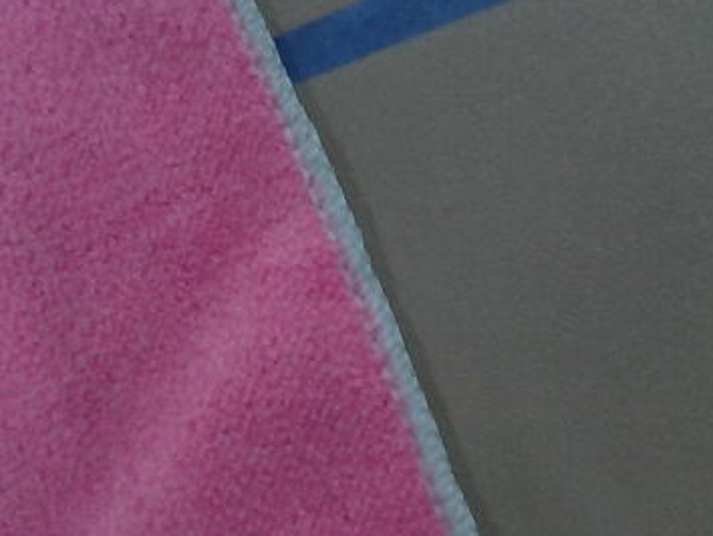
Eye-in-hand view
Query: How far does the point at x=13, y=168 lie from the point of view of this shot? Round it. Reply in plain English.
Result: The depth of the point at x=13, y=168 is 8 in.
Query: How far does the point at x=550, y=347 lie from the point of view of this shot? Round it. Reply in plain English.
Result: The depth of the point at x=550, y=347 is 6 in.
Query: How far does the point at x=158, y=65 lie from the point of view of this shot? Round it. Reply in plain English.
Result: The depth of the point at x=158, y=65 is 7 in.
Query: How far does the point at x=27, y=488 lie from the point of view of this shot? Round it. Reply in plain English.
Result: The depth of the point at x=27, y=488 is 7 in.
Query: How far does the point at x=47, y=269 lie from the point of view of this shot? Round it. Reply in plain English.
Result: The depth of the point at x=47, y=269 is 7 in.
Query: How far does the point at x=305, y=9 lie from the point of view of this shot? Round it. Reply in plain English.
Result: The depth of the point at x=305, y=9 is 7 in.
